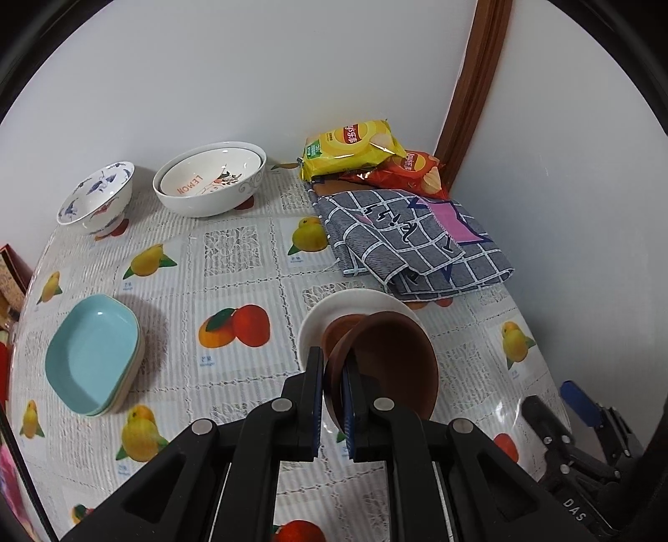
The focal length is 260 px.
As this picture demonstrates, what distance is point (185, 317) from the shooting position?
10.68 inches

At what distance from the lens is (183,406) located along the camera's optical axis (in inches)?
8.42

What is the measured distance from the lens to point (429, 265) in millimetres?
325

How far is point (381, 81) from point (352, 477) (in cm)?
64.2

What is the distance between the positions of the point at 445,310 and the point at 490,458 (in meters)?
0.29

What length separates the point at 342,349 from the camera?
109 millimetres

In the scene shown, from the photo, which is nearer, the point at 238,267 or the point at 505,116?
the point at 238,267

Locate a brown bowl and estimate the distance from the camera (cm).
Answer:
(391,363), 13.8 cm

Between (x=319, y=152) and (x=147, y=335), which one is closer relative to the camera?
(x=147, y=335)

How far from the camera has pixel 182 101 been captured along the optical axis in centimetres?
31.6

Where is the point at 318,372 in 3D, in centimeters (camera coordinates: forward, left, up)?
(9.9, 0.5, -3.3)

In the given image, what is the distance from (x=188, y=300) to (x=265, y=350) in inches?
4.71

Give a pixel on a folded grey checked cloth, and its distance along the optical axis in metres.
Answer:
(409, 237), 0.354 metres

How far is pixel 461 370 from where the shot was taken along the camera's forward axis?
27.3 cm

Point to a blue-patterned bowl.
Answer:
[98,200]

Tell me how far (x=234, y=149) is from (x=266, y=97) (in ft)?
0.39

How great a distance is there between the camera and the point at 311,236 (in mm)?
366

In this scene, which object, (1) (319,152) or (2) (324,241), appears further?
(1) (319,152)

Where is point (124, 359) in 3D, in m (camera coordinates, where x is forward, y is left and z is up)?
(0.214, 0.232, -0.079)

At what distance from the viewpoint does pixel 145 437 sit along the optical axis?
18.4 cm

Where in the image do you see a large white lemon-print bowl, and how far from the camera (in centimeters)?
(208, 182), 41.2 centimeters
